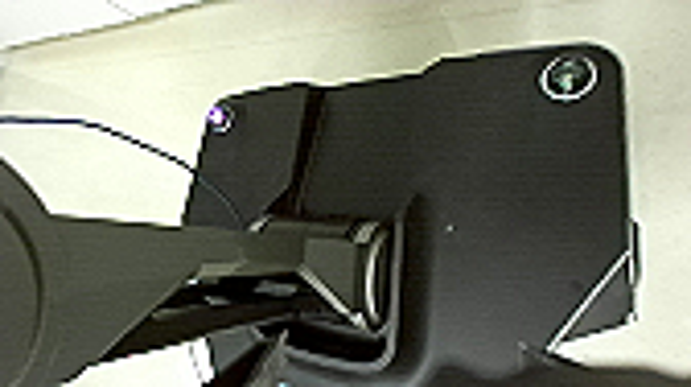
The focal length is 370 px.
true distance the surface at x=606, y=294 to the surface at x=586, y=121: 18.3 cm
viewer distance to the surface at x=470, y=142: 44.9 cm
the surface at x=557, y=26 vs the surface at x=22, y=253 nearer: The surface at x=22, y=253
